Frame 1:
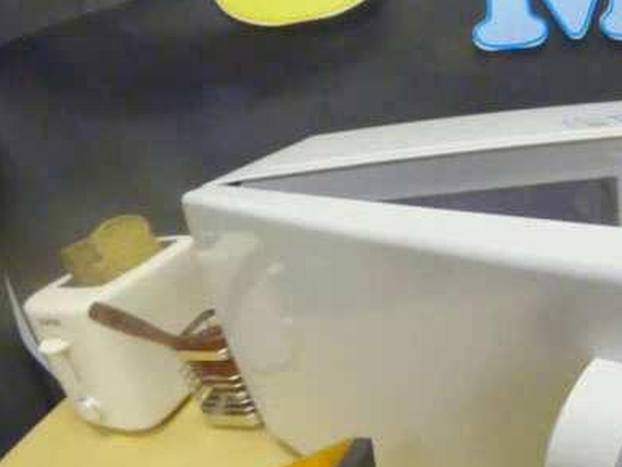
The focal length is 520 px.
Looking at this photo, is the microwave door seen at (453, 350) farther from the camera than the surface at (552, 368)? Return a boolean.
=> true
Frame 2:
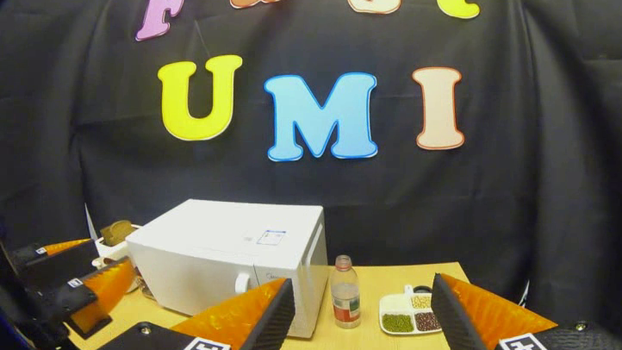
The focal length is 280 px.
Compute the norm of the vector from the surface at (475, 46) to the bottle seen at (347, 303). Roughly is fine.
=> 95 centimetres
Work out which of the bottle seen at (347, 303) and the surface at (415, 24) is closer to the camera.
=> the bottle seen at (347, 303)
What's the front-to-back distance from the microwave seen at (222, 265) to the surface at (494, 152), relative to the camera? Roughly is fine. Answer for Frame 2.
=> 32 centimetres
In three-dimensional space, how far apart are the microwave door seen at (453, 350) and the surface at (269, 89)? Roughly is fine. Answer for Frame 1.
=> 70 centimetres
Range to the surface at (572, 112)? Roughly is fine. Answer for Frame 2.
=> 48 centimetres
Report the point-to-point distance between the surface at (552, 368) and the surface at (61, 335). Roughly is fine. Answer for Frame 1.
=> 50 centimetres
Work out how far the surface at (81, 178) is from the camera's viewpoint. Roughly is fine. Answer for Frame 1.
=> 87 centimetres
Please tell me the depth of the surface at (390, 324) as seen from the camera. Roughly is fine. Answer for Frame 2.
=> 51 centimetres
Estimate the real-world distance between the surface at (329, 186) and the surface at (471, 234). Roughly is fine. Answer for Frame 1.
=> 22 centimetres
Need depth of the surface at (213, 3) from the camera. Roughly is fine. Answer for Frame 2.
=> 77 centimetres
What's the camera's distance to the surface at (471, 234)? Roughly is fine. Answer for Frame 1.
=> 16 centimetres
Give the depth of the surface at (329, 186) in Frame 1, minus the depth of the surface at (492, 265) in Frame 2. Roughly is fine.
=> -47 centimetres
